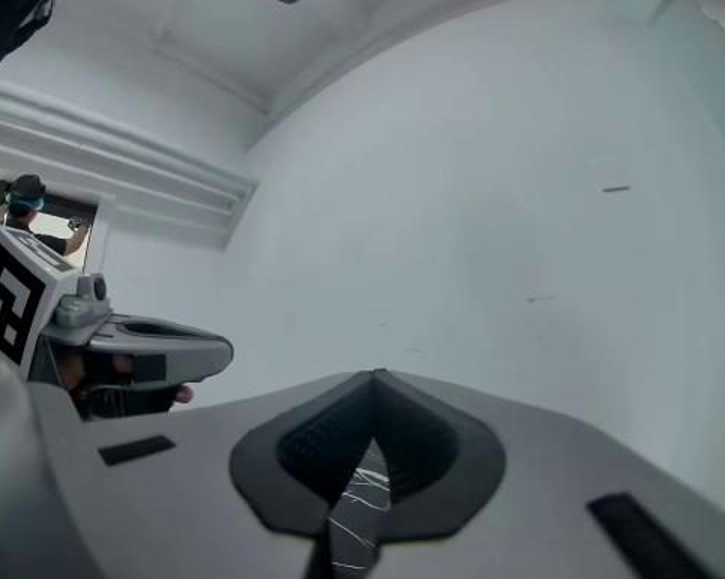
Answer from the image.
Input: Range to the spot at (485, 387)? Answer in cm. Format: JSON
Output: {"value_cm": 59.1}
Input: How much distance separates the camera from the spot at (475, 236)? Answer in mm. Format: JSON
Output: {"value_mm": 618}
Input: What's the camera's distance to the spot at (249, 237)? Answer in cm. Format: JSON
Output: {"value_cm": 143.7}
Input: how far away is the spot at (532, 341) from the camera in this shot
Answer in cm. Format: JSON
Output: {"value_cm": 52.3}
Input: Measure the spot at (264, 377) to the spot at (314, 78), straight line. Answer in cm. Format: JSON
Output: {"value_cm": 217.4}
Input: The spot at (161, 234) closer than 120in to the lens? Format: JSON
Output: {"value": true}
